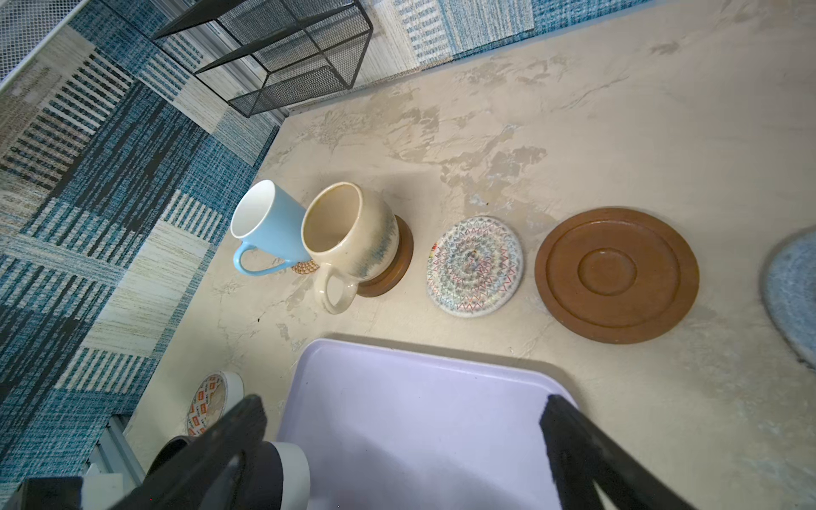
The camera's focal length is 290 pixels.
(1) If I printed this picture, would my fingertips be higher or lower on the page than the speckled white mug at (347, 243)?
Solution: The fingertips are lower in the picture.
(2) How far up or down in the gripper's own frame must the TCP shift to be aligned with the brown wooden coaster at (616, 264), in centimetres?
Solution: You'd move 2.8 centimetres down.
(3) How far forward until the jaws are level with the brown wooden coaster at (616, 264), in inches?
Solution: I'd say 5.9 inches.
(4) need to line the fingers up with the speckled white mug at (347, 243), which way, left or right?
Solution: Left, as far as I can tell.
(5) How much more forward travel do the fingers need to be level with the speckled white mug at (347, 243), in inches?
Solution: Approx. 7.8 inches.
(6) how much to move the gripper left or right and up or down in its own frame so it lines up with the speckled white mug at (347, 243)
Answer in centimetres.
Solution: Shift 5.9 centimetres to the left and 3.3 centimetres down.
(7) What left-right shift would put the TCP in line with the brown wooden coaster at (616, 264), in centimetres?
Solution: Roughly 17.7 centimetres to the right.
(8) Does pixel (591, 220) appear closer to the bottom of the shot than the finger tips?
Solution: No.
